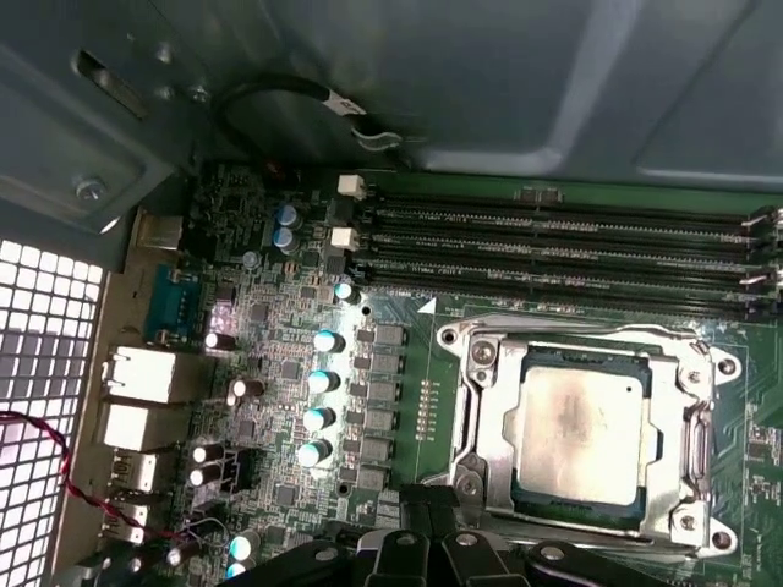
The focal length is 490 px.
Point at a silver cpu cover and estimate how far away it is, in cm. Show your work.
Position in the image: (585, 416)
Edge pixels: (455, 427), (711, 444)
Apparent size = √((711 − 455)² + (444 − 427)²) = 257 px
Actual size ≈ 8.3 cm
Depth = focal length × actual size / apparent size = 490 × 8.3 / 257 = 15.8 cm
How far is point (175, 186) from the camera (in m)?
0.193
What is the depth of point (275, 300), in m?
0.192
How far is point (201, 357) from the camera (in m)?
0.184
